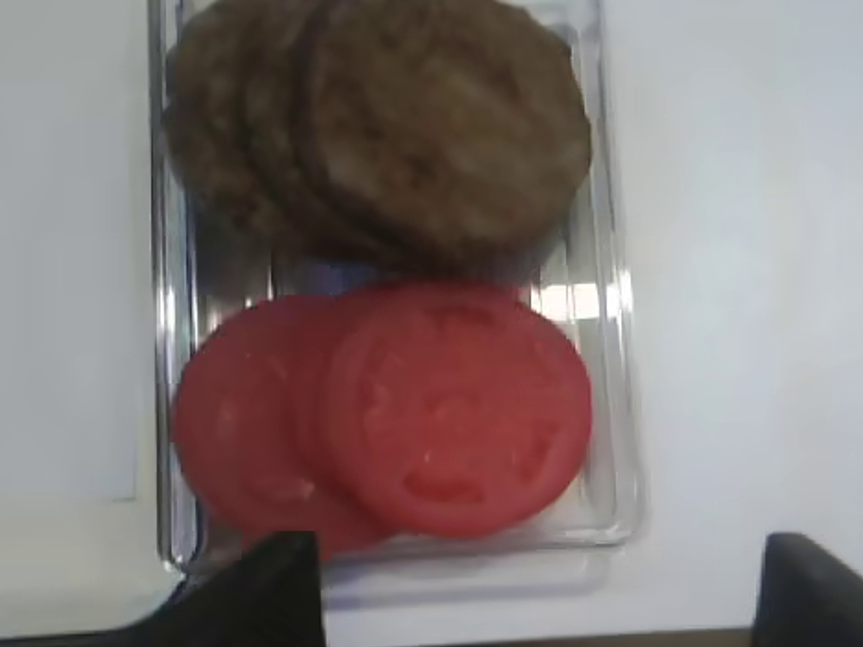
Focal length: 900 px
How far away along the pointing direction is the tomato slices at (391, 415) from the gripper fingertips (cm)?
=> The forward offset of the tomato slices at (391, 415) from the gripper's fingertips along the gripper's axis is 13.5cm.
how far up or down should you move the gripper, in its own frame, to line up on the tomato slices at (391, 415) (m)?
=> For the arm to point straight at the tomato slices at (391, 415), its up/down shift in gripper coordinates is 0.027m down.
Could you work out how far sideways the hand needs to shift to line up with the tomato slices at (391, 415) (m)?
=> The side-to-side move that centers the gripper on the tomato slices at (391, 415) is 0.042m to the left.
